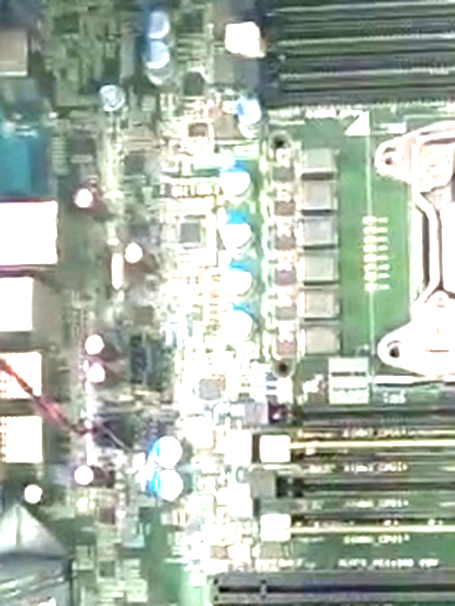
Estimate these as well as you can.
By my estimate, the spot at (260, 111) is 10.6 in from the camera.
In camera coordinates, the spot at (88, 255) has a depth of 10.7 in.
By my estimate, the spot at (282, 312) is 10.3 in from the camera.
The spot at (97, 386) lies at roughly 10.3 in from the camera.
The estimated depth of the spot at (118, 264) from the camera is 10.6 in.
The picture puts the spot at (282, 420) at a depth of 9.8 in.
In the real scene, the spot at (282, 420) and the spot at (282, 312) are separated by 1.3 in, point to point.
